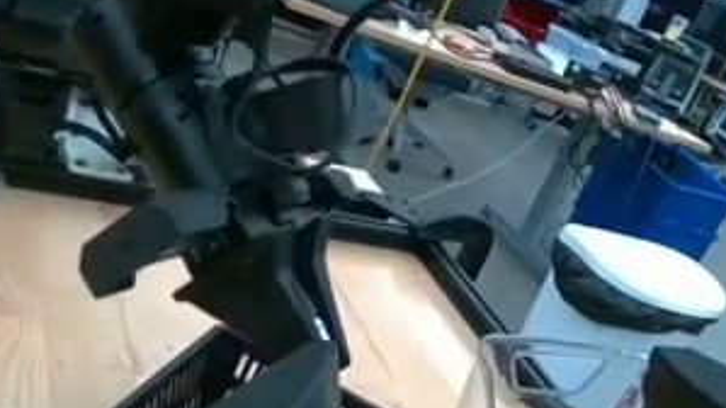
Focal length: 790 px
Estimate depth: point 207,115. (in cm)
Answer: The depth is 36.0 cm.
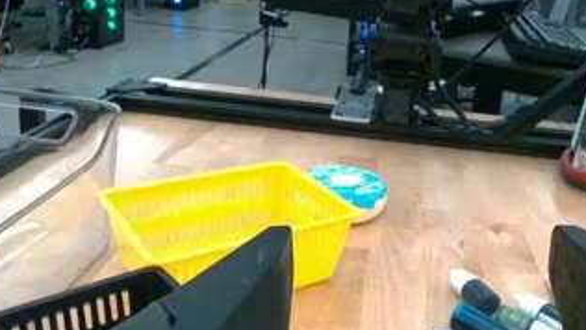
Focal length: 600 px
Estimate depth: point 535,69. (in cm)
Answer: The depth is 94.4 cm.
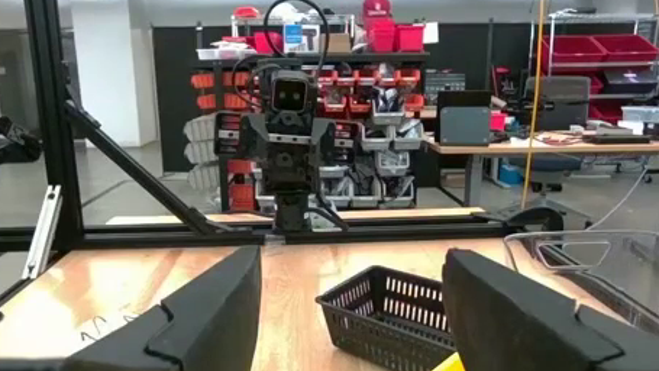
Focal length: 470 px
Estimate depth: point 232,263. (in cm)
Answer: The depth is 9.2 cm.
